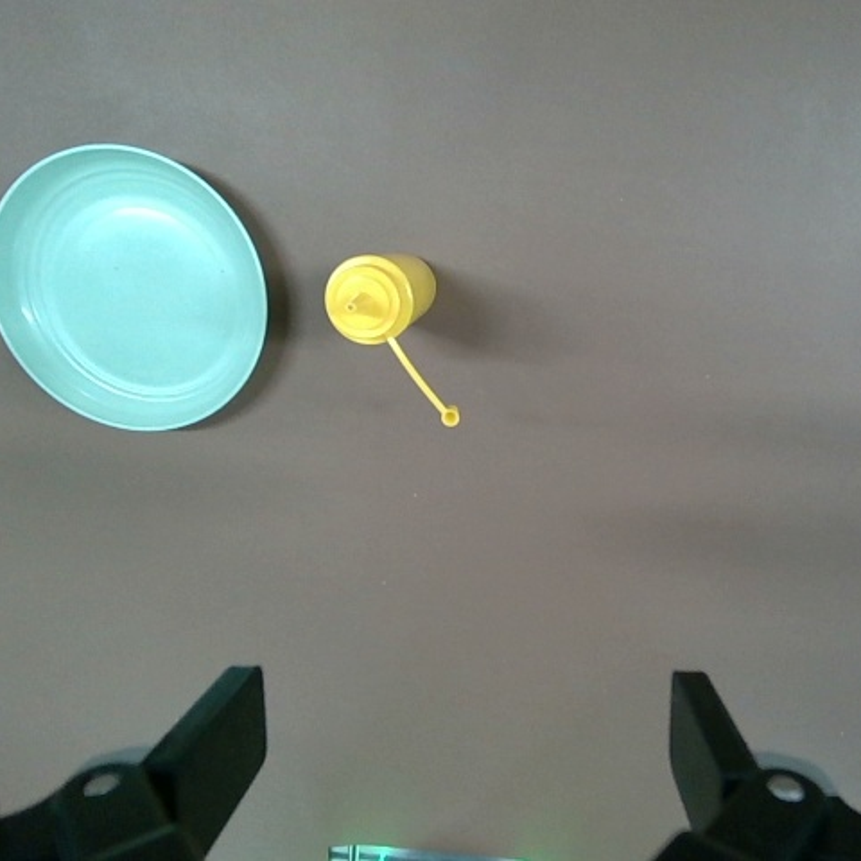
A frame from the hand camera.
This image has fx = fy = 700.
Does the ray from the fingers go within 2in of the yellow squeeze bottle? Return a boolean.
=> False
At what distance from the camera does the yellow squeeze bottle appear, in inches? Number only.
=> 14.3
